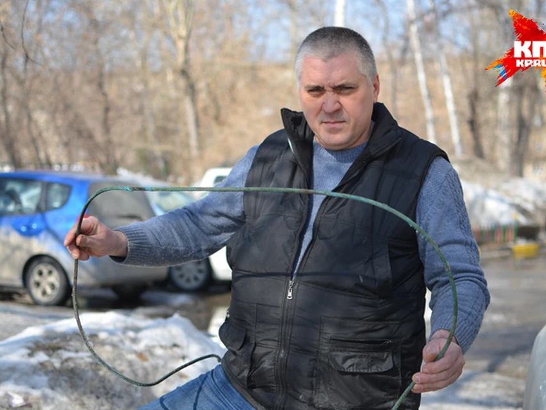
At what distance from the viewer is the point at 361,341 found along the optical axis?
2.15 m

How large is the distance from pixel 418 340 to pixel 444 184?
0.52 m

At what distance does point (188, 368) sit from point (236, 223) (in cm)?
265

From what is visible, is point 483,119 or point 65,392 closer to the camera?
point 65,392

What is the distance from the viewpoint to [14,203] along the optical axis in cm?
916

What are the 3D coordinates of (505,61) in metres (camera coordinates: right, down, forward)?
(1.06, -0.65, 3.16)

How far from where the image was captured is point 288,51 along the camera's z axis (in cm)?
3101

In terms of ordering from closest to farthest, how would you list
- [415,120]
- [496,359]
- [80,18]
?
[496,359], [80,18], [415,120]

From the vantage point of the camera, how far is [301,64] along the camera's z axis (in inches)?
96.3

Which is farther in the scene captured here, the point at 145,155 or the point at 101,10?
the point at 145,155

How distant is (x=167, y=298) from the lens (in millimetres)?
10031

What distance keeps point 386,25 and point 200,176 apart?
36.8 ft

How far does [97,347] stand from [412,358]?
10.6 feet

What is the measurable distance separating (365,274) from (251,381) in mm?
525

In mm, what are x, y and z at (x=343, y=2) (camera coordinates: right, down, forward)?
(1429, -4116, 14094)

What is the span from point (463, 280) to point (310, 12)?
20948 millimetres

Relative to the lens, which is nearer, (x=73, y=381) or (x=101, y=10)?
(x=73, y=381)

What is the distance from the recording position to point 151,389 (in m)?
4.60

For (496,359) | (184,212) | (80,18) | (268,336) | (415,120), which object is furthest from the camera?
(415,120)

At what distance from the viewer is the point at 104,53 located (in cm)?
1879

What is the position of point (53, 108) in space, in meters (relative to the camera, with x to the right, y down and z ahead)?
(-5.30, -2.33, 16.76)

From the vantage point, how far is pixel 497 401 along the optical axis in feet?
17.8

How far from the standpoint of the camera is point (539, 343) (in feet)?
9.91
